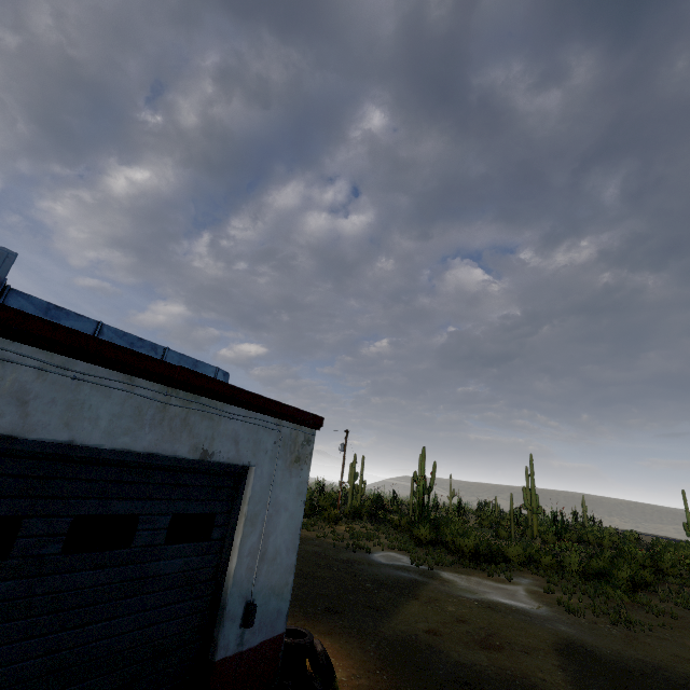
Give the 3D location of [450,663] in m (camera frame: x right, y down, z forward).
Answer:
(2.34, 7.09, 7.68)

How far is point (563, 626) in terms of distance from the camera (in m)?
11.3

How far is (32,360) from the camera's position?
125 inches

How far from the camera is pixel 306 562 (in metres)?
14.9

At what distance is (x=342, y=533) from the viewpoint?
85.9ft

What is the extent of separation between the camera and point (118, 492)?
12.5 ft

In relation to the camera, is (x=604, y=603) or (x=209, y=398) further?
(x=604, y=603)

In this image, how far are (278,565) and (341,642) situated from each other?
159 inches

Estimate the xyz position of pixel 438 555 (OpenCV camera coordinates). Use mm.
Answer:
(5643, 12753, 20875)

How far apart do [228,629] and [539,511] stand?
45.5 m

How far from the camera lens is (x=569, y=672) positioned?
7.94 metres

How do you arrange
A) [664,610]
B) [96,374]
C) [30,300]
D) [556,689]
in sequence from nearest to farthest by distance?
[96,374], [30,300], [556,689], [664,610]

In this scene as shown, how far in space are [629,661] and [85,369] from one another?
561 inches

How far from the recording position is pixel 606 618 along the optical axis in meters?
13.4

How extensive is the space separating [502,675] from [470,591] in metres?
8.15

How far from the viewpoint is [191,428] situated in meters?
4.43

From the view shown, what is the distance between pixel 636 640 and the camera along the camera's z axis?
11125mm

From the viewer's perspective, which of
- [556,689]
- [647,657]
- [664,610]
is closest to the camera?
[556,689]

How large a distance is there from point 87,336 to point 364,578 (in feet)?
47.9

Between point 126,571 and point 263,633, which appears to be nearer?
point 126,571

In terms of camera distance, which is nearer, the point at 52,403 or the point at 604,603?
the point at 52,403

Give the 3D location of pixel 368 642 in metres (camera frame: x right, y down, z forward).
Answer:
(0.54, 6.95, 8.07)

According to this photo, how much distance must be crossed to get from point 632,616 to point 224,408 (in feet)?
63.6
